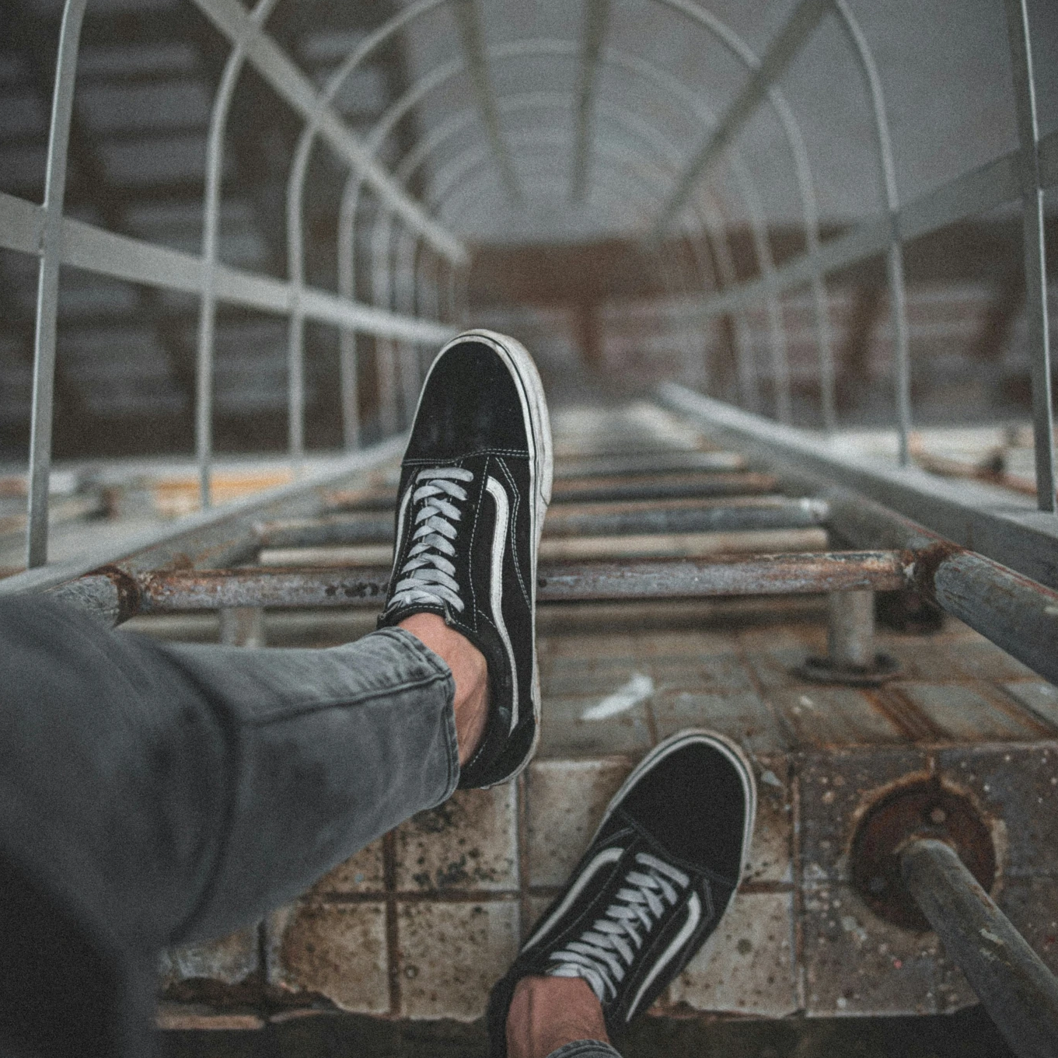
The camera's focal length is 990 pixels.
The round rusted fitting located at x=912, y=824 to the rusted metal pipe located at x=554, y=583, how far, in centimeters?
25.5 cm
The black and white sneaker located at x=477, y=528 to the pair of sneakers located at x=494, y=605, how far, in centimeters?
5.5 cm
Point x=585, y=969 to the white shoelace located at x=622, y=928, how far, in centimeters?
3.0 cm
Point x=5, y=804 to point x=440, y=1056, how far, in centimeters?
55.2 cm
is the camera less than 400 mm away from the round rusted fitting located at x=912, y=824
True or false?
false
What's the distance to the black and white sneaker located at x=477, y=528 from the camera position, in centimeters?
59.3 cm
